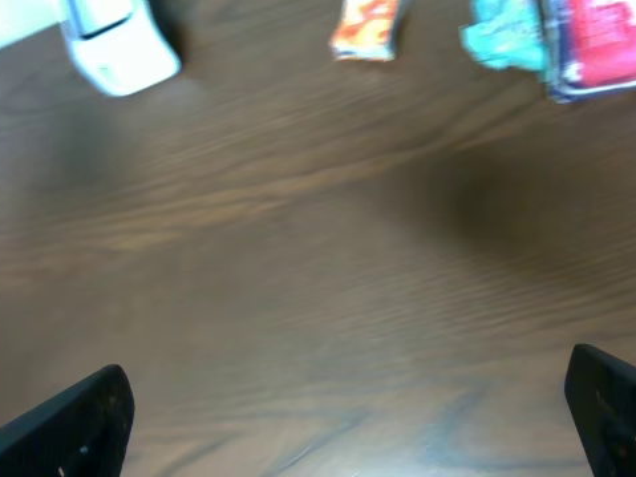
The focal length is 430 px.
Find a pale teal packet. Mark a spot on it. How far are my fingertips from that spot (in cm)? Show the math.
Where the fingertips would meet: pixel (336, 394), depth: about 9.5 cm
Pale teal packet: pixel (502, 40), depth: about 33.0 cm
Forward = object depth - fingertip depth = 33.0 - 9.5 = 23.5 cm
Right of the fingertips: about 12.8 cm
Down from the fingertips: about -18.6 cm
Straight-line distance = sqrt(forward^2 + right^2 + down^2) = sqrt(23.5^2 + 12.8^2 + (-18.6)^2) = 32.6 cm
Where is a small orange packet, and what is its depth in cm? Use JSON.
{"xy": [363, 37], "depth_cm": 37.4}
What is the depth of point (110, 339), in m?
0.39
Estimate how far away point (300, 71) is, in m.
0.42
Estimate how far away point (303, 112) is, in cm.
40.7
